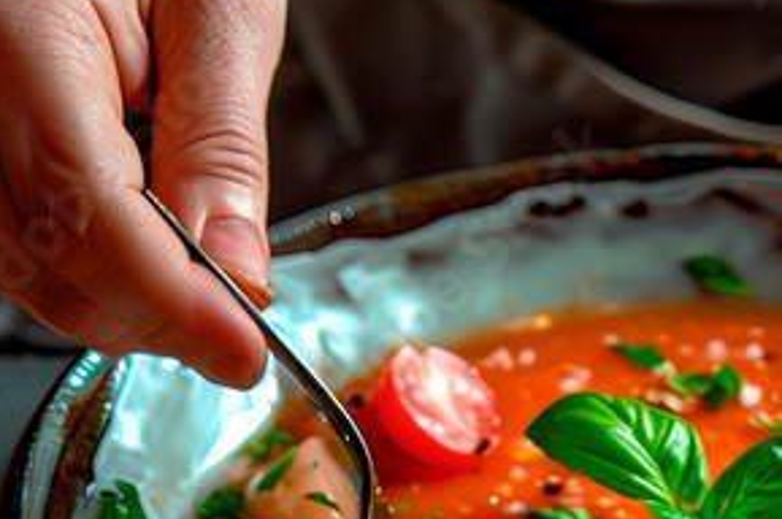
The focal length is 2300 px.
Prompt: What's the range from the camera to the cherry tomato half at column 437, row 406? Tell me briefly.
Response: It's roughly 518 millimeters from the lens.

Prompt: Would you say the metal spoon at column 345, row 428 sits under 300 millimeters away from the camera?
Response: nope

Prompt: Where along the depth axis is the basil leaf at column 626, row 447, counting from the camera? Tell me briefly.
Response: 480 millimeters, roughly.

